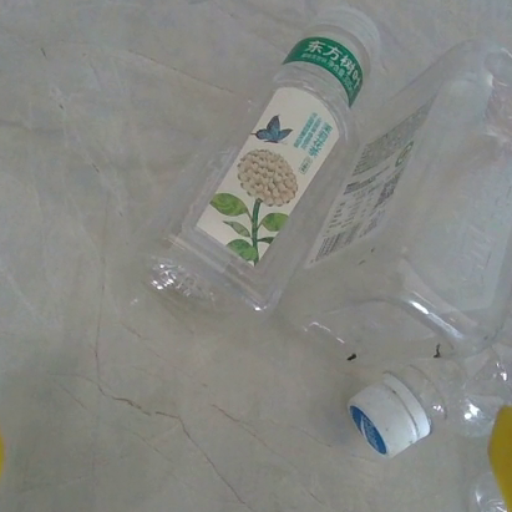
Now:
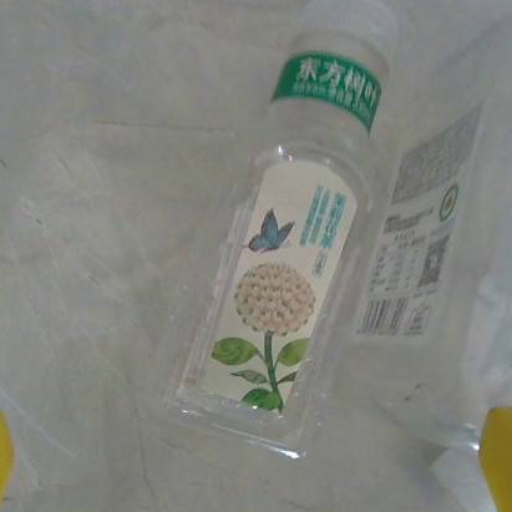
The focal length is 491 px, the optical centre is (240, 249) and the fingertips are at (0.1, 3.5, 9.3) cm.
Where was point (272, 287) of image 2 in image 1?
[267, 168]
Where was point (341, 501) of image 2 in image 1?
[266, 421]
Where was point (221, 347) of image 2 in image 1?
[219, 198]
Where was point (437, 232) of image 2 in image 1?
[392, 174]
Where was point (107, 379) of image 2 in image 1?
[84, 253]
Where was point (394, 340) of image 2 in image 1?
[348, 246]
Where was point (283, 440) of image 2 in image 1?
[250, 293]
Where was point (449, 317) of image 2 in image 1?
[398, 212]
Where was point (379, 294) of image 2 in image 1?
[335, 232]
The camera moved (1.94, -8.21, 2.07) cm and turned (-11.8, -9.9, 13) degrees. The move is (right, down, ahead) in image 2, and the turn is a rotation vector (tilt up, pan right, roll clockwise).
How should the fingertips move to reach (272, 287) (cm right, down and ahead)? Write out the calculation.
In image 1: (267, 168)
Lens distortion: small
Corrected for the turn = (267, 168) rotated by (11.8, 9.9, -13) degrees = (325, 42)
Disparity in y = 42 - 287 = -245 px
Pixels from centre = 42 - 249 = -207 px
Depth = (focal length * move down - pixels from centre * move ahead) / disparity = (491 * (-8.21) - (-207) * 2.07) / (-245) = (-4031.11 - (-428.49)) / (-245) = -3602.62 / (-245) = 14.7 cm
Right of the camera = (x - centre x) * depth / focal length = (272 - 240) * 14.7 / 491 = 1.0 cm
Down from the camera = (y - centre y) * depth / focal length = (287 - 249) * 14.7 / 491 = 1.1 cm
From the fingertips = (right, down, depth) - fingertips = (1.0, 1.1, 14.7) - (0.1, 3.5, 9.3) = (0.9, -2.4, 5.4) cm
If I closed now, would that point be between the fingertips? no
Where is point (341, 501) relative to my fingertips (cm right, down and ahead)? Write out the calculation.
In image 1: (266, 421)
Lens distortion: small
Corrected for the turn = (266, 421) rotated by (11.8, 9.9, -13) degrees = (376, 298)
Disparity in y = 298 - 501 = -203 px
Pixels from centre = 298 - 249 = 49 px
Depth = (focal length * move down - pixels from centre * move ahead) / disparity = (491 * (-8.21) - 49 * 2.07) / (-203) = (-4031.11 - 101.43) / (-203) = -4132.54 / (-203) = 20.4 cm
Right of the camera = (x - centre x) * depth / focal length = (341 - 240) * 20.4 / 491 = 4.2 cm
Down from the camera = (y - centre y) * depth / focal length = (501 - 249) * 20.4 / 491 = 10.5 cm
From the fingertips = (right, down, depth) - fingertips = (4.2, 10.5, 20.4) - (0.1, 3.5, 9.3) = (4.1, 7.0, 11.1) cm
If I closed now, would that point be between the fingertips? no
